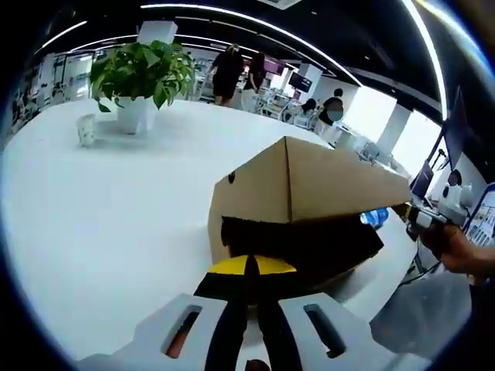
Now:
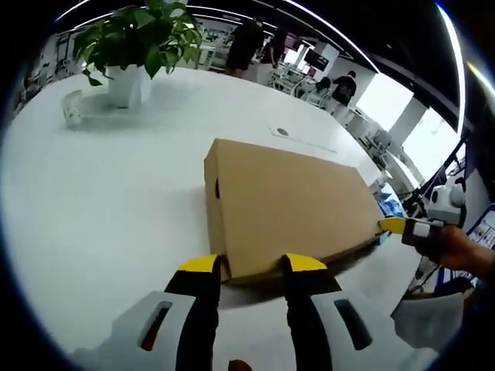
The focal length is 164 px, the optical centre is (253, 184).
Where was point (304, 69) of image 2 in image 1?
[289, 93]
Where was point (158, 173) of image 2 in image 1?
[169, 186]
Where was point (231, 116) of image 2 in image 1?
[224, 142]
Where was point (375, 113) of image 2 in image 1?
[362, 126]
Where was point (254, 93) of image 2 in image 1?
[243, 121]
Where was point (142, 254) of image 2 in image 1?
[159, 244]
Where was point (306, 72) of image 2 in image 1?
[292, 95]
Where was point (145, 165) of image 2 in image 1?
[157, 180]
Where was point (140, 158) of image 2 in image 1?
[152, 175]
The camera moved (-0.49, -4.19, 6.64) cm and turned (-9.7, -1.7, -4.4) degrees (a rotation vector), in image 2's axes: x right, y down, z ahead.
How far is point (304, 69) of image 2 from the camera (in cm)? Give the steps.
Match in image 1: (289, 93)
Lens distortion: too large to triangulate
Estimated depth ≈ 302.7 cm
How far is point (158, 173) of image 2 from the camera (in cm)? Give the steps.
Match in image 1: (169, 186)
Lens distortion: too large to triangulate
Estimated depth ≈ 23.2 cm
